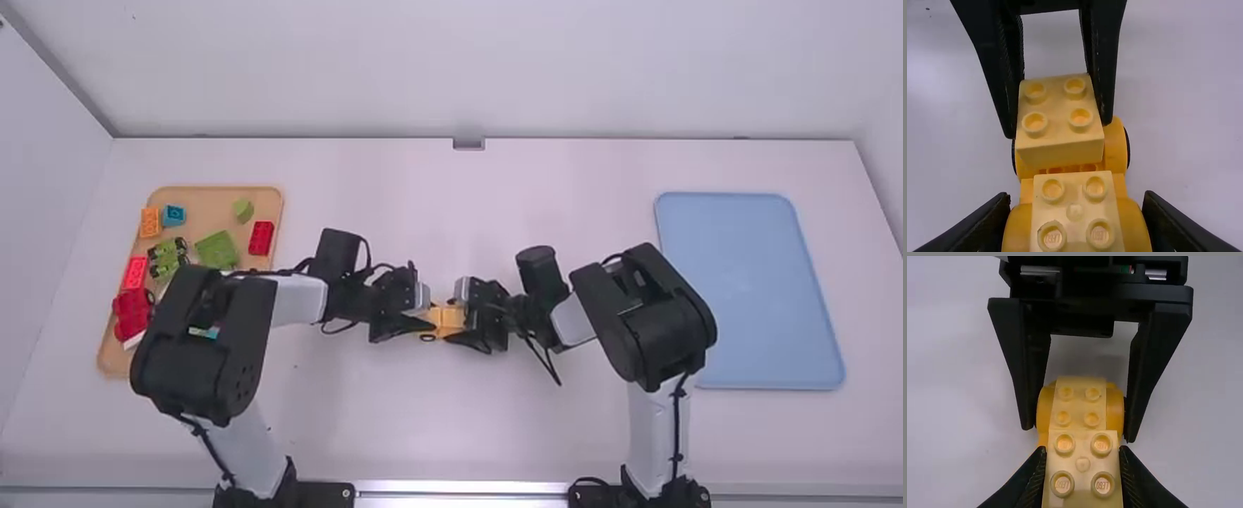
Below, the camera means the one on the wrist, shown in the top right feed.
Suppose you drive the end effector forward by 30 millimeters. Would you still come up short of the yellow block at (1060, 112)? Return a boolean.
False
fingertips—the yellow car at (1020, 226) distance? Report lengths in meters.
Approximately 0.029 meters.
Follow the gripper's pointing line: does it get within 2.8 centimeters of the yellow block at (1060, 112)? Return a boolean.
False
